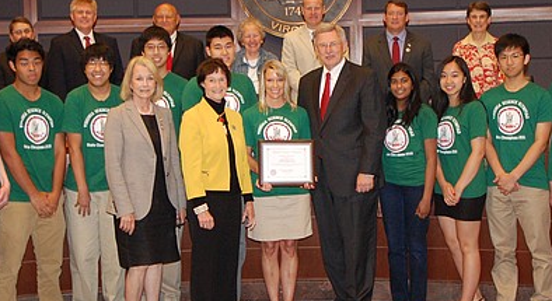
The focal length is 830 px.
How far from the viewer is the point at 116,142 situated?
471 cm

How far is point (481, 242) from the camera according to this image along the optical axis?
567 cm

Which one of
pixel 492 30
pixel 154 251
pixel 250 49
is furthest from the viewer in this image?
pixel 492 30

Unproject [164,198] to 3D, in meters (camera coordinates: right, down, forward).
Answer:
(-0.65, 0.28, 4.88)

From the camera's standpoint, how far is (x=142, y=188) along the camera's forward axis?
476 cm

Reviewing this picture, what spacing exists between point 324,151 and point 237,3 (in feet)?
12.0

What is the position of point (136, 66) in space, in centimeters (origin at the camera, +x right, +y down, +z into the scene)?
(-79, -48, 474)

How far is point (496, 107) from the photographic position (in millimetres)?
5144

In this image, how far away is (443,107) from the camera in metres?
5.30

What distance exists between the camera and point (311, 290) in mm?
5903

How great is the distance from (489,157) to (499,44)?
0.70 meters

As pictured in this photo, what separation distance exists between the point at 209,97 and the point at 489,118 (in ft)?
5.80

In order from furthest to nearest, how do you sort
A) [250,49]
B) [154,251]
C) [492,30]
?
[492,30] → [250,49] → [154,251]

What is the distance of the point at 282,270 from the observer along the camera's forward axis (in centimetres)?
526

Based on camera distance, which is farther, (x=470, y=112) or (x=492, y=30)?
(x=492, y=30)

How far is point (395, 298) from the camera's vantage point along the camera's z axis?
5.40 meters

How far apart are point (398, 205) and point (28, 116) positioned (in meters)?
2.34

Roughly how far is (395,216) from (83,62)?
2178mm

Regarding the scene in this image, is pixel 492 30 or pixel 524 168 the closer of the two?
pixel 524 168

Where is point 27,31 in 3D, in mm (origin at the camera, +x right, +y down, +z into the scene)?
(-1825, -875, 6168)

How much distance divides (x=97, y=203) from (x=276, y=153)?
116cm

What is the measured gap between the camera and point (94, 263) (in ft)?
17.2

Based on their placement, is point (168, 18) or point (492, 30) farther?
point (492, 30)
